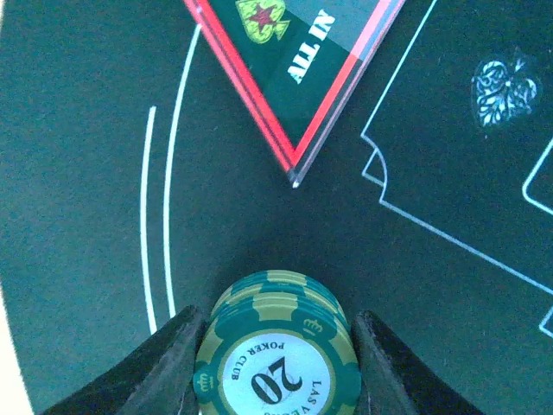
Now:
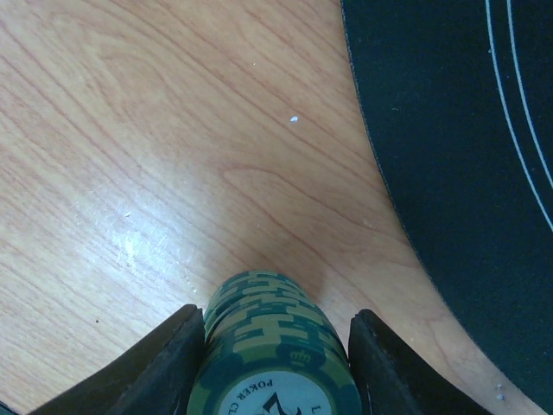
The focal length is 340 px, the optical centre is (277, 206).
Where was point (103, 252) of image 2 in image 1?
out of view
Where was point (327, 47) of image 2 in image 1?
out of view
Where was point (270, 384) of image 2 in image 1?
moved
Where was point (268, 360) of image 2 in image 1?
moved
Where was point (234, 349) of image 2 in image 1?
moved
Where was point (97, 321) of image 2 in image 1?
out of view
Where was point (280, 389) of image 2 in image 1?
moved
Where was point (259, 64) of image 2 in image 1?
out of view
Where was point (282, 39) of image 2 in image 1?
out of view
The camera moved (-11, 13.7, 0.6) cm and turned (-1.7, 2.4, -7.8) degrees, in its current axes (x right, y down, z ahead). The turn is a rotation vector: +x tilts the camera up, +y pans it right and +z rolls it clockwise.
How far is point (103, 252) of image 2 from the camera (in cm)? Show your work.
Same point in image 1: out of view, so can't triangulate
Depth ≈ 12.1 cm
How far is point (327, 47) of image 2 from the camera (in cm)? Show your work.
Same point in image 1: out of view, so can't triangulate
Depth ≈ 11.0 cm
